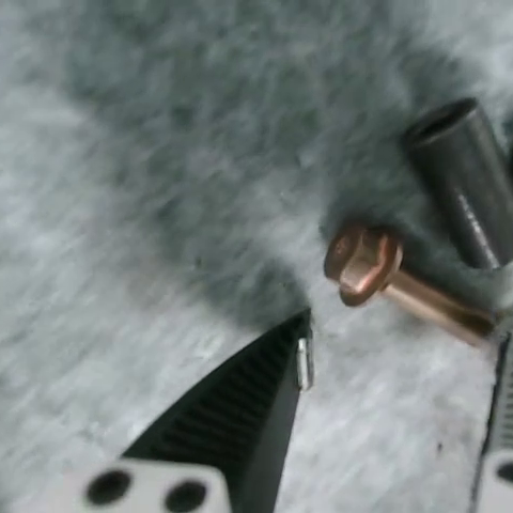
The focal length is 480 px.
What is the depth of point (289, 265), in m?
0.116
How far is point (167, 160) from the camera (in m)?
0.103
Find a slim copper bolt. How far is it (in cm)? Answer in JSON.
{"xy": [362, 257], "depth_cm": 10.8}
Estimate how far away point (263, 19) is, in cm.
9.7
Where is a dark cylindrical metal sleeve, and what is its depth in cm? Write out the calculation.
Pixel: (452, 150)
Endpoints: (434, 111), (509, 262)
Span in pixels = √((509 − 434)² + (262 − 111)²) = 169 px
Actual span ≈ 3.8 cm
Distance from the camera = focal length × actual span ÷ span in pixels = 480 × 3.8 ÷ 169 = 10.8 cm
